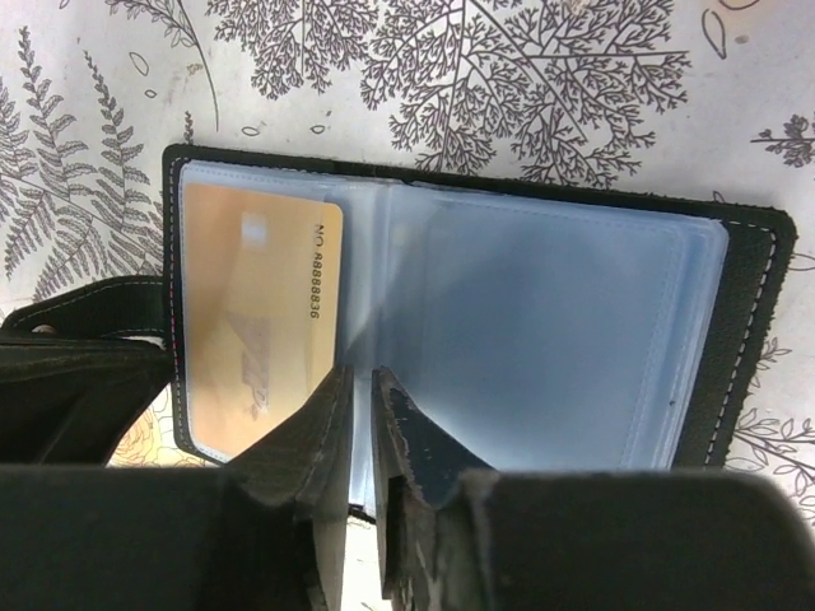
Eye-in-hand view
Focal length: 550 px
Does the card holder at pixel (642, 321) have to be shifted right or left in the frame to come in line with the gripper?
Left.
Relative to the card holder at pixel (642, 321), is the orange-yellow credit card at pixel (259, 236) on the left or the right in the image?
Left.
